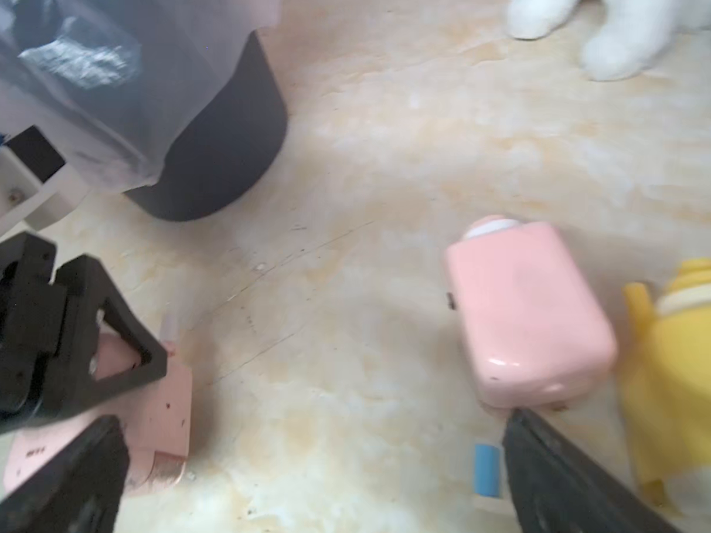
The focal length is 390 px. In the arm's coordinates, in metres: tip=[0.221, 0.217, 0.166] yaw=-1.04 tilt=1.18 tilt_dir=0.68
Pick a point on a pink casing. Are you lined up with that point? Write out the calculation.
Pink casing: pixel (538, 336)
Going straight down, the gripper lands at: (412, 515)
Gap right in the image ≈ 0.071 m
Gap up in the image ≈ 0.050 m
Image right, in the arm's axes = (cos(yaw), sin(yaw)) = (cos(-1.04), sin(-1.04)) = (0.506, -0.862)
Image up, in the arm's axes = (-sin(yaw), cos(yaw)) = (0.862, 0.506)
Move = gap right × image right + gap up × image up = 0.071 × (0.506, -0.862) + 0.050 × (0.862, 0.506) = (0.079, -0.036) m
Target = tip + move = (0.221, 0.217) + (0.079, -0.036) = (0.300, 0.181) m
Distance to move = √(0.079² + (-0.036)²) = 0.087 m
Lined up (within 0.02 m)? 0.087 ≥ 0.02, so no
